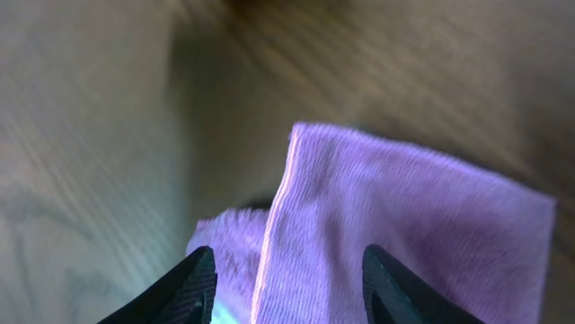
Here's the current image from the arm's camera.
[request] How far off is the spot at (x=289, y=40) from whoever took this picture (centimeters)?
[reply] 22.1 cm
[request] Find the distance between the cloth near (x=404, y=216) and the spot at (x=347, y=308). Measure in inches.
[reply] 2.5 in
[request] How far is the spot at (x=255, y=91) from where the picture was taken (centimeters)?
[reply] 21.8 cm
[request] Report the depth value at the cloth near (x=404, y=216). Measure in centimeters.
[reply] 17.4 cm
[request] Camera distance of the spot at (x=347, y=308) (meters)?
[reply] 0.168 m
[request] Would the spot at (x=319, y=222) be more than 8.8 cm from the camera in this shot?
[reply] yes
